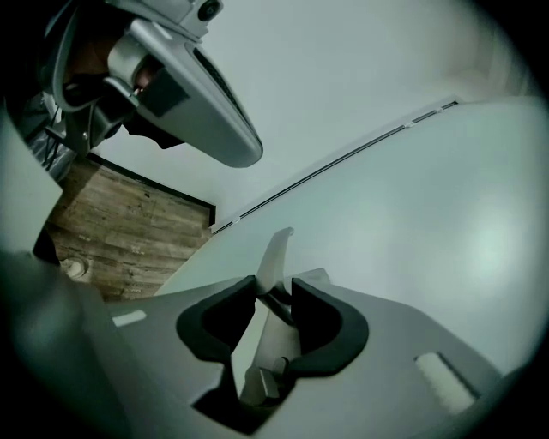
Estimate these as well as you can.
1. Ranking the surface at (349, 171) and the surface at (283, 175) by distance from the camera, which comes out farther?
The surface at (283, 175).
2. Am I right that the surface at (286, 189) is closer to the camera than the surface at (364, 278), or not?
No.
3. The surface at (188, 213) is how far from the camera?
About 102.4cm.
4. What is the range offset of the surface at (211, 210) behind the surface at (233, 201)?
About 16.5cm.
5. Using depth, how far is the surface at (283, 175) from the surface at (349, 171)?
About 40.2cm.
6. How far off is the surface at (188, 213) from the surface at (364, 278)?
About 130.8cm.
